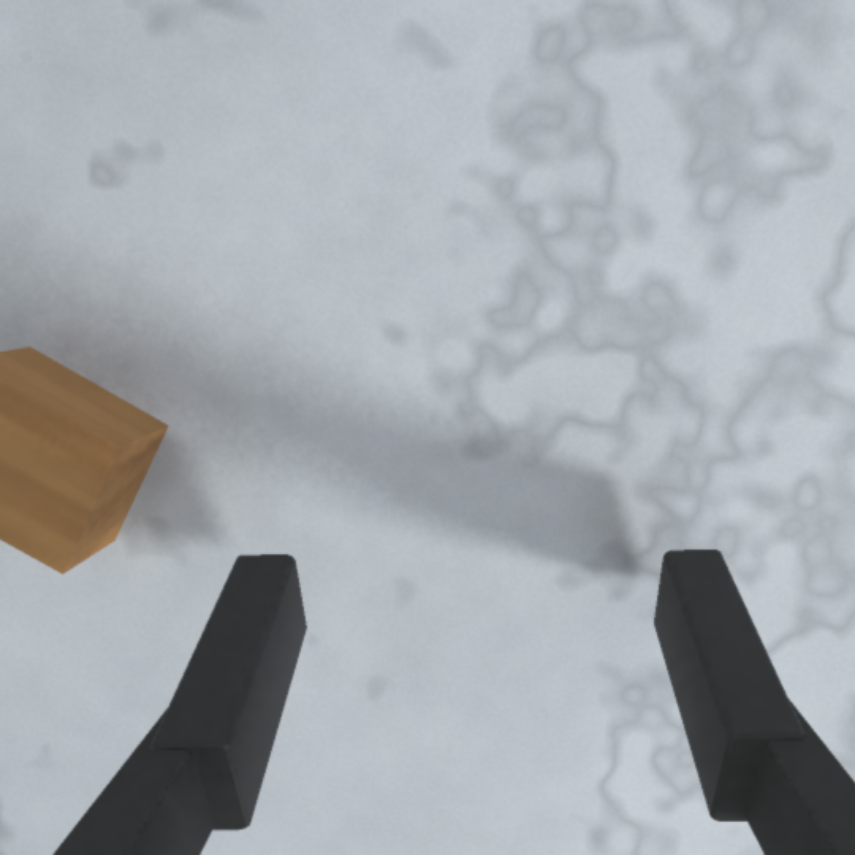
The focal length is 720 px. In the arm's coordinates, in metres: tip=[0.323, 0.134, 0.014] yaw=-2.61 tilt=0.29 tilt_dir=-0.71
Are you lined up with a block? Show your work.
Block: pixel (38, 456)
Spot straight below the gripper: (488, 555)
Offset right in the image ≈ -0.080 m
Offset up in the image ≈ 0.024 m
Image right, in the arm's axes = (cos(yaw), sin(yaw)) = (cos(-2.61), sin(-2.61)) = (-0.862, -0.507)
Image up, in the arm's axes = (-sin(yaw), cos(yaw)) = (0.507, -0.862)
Move = offset right · image right + offset up · image up = -0.080 · (-0.862, -0.507) + 0.024 · (0.507, -0.862) = (0.081, 0.020) m
Target = tip + move = (0.323, 0.134) + (0.081, 0.020) = (0.404, 0.154) m
Length of the move = √(0.081² + 0.020²) = 0.083 m
Lined up (within 0.02 m)? 0.083 ≥ 0.02, so no
